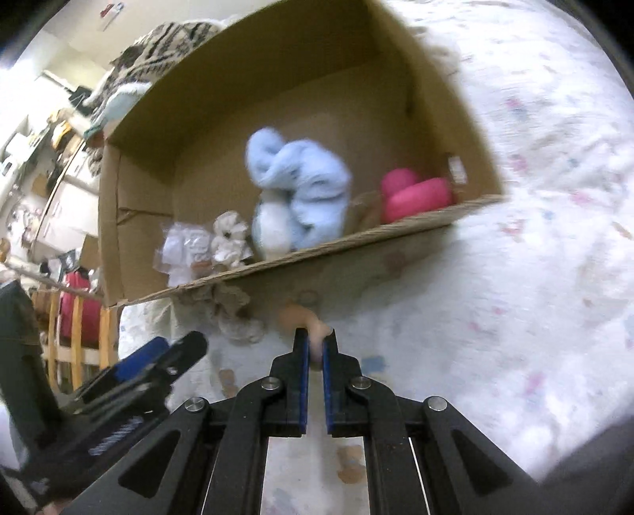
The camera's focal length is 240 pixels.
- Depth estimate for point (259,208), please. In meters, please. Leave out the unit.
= 0.163
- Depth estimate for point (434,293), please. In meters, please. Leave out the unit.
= 0.136
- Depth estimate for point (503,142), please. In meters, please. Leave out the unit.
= 0.142
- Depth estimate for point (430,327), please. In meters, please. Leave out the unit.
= 0.131
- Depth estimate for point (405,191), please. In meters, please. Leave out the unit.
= 0.135
